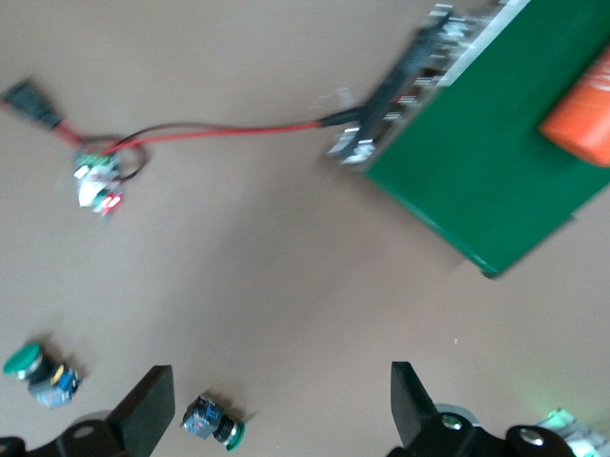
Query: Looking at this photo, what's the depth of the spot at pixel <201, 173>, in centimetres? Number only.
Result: 34
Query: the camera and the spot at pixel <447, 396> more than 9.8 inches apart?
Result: yes
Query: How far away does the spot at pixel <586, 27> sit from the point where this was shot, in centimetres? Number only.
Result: 22
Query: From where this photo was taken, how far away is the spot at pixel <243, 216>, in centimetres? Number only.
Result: 36
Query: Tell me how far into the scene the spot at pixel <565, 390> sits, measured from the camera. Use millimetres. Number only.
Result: 476
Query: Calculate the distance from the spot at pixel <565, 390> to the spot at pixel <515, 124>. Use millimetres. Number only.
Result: 410
